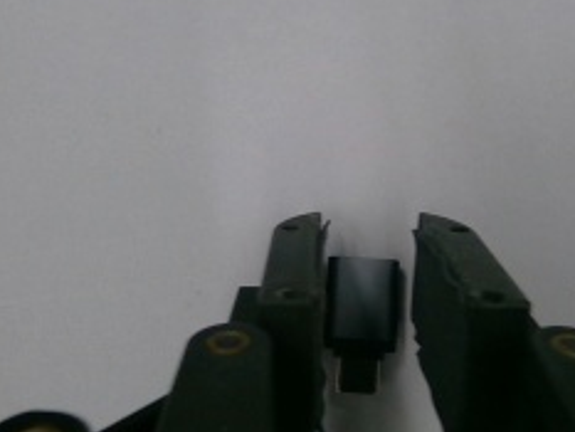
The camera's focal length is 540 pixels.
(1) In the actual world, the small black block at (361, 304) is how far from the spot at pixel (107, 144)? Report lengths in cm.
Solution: Around 6.7 centimetres, point to point.
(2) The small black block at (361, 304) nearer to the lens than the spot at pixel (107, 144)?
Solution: Yes.
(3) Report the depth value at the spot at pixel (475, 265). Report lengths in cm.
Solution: About 7.6 centimetres from the camera.
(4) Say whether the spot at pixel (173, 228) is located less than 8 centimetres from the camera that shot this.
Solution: No.
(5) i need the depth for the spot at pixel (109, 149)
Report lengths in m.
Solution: 0.123 metres, roughly.
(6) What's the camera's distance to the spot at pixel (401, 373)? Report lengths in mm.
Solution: About 108 millimetres.
